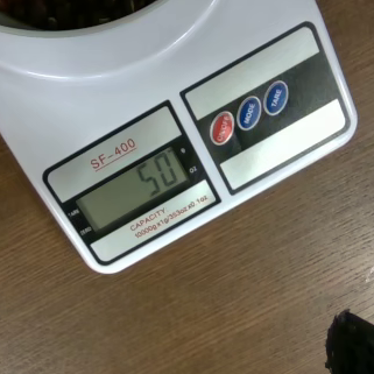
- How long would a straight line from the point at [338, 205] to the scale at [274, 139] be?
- around 5.9 cm
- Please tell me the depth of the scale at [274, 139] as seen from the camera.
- around 18.7 cm
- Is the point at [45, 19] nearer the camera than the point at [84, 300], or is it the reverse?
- the point at [45, 19]
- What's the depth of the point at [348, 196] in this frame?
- around 21.4 cm
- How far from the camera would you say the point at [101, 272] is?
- around 18.5 cm
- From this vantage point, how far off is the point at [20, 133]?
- around 16.4 cm
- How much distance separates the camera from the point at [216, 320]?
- around 21.4 cm
